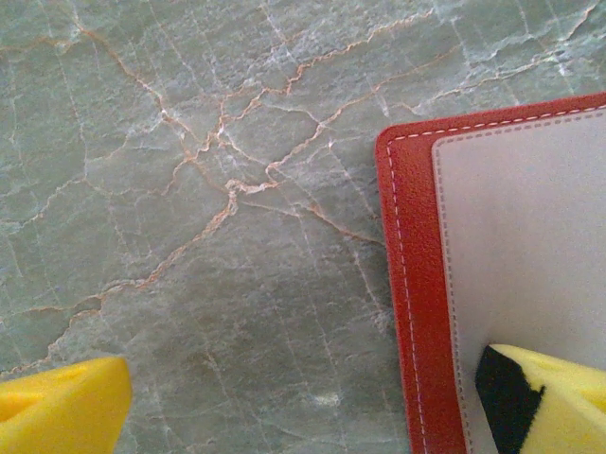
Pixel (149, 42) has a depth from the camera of 4.1 in.
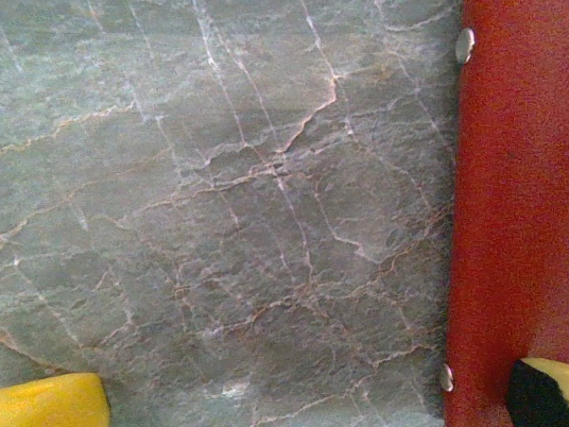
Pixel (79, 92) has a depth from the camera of 3.4 in.
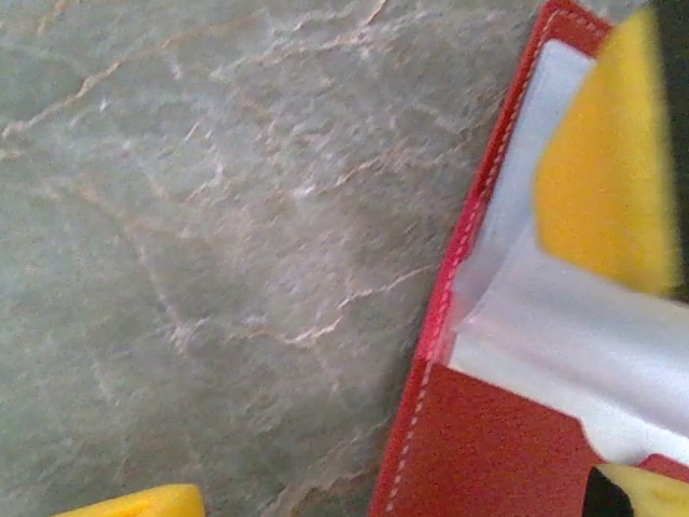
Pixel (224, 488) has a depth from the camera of 4.7 in.
